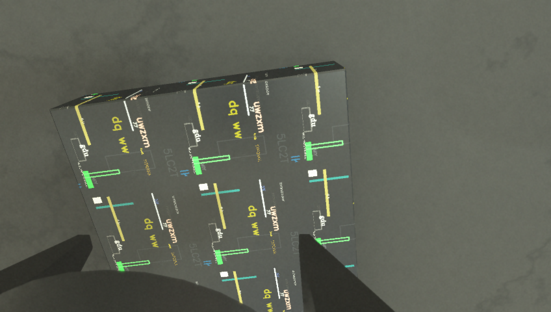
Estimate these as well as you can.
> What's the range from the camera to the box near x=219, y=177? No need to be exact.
18 cm
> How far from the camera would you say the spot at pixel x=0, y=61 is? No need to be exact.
19 cm
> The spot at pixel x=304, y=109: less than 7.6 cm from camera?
no
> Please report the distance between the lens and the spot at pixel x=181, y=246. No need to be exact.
20 cm
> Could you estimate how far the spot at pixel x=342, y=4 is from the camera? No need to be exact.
18 cm
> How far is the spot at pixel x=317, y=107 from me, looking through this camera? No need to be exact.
17 cm
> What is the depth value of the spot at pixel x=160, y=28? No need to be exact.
19 cm
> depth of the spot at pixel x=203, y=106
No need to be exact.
17 cm
